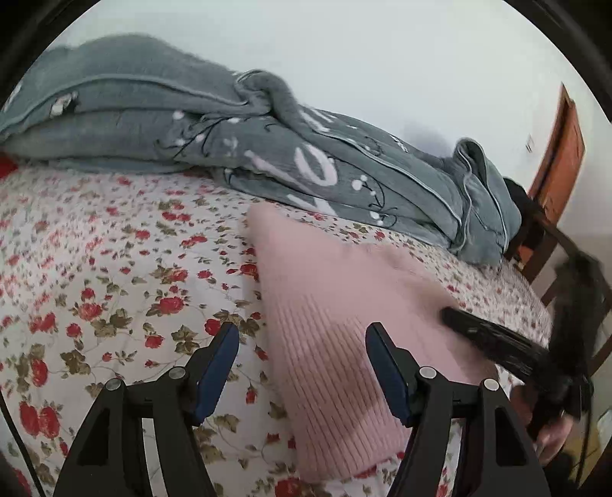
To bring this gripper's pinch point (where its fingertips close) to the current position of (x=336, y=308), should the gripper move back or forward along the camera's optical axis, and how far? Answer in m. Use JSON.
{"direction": "forward", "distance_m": 0.033}

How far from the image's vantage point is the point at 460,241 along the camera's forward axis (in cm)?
55.0

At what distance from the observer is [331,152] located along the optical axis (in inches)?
16.29

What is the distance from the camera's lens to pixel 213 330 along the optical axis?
0.171 m

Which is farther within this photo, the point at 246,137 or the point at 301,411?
the point at 246,137

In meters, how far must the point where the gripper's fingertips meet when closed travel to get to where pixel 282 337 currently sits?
0.025

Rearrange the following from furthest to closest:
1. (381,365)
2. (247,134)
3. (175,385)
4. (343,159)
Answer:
(343,159) → (247,134) → (381,365) → (175,385)

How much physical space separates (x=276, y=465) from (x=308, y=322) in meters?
0.097

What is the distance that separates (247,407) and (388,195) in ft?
1.527

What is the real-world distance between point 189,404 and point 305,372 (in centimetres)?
7.8

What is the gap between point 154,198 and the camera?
0.298 m

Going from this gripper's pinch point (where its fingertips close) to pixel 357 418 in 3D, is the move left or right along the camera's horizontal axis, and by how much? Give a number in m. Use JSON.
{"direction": "right", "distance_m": 0.030}

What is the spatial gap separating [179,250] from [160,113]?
0.262 meters

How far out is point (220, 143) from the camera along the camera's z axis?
336 millimetres

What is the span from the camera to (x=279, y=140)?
360mm

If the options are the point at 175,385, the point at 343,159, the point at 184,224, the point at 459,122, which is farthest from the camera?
the point at 459,122

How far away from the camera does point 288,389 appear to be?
4.81 inches

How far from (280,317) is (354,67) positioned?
791 millimetres

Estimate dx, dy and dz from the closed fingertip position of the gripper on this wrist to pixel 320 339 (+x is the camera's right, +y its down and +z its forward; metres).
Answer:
(0.012, 0.012, 0.012)

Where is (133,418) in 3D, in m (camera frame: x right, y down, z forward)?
(-0.061, 0.055, 0.055)

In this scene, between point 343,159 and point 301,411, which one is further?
point 343,159

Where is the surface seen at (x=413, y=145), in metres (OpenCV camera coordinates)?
(0.425, -0.458, 0.735)

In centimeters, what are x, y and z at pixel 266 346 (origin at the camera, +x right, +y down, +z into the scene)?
(-2.8, 6.3, 17.5)

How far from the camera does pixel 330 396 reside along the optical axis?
0.115 m

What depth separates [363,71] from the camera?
54.9cm

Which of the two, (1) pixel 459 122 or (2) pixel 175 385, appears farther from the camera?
(1) pixel 459 122

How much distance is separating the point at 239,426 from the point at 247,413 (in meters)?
0.011
